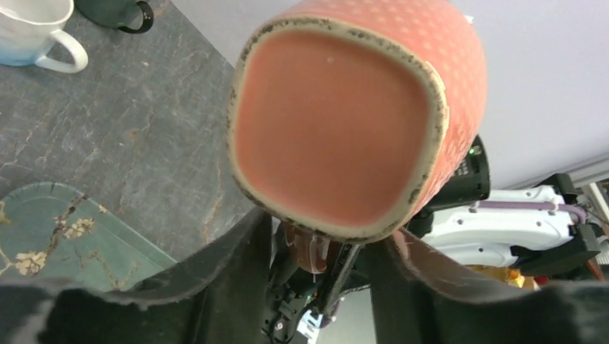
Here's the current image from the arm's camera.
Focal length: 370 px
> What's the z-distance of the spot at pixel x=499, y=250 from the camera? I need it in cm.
43.6 cm
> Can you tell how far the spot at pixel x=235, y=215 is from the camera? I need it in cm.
56.8 cm
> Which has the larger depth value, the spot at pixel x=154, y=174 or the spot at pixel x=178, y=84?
the spot at pixel x=178, y=84
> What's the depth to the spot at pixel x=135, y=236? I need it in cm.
43.7 cm
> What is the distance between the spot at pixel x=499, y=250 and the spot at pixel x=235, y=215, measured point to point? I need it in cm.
36.2 cm
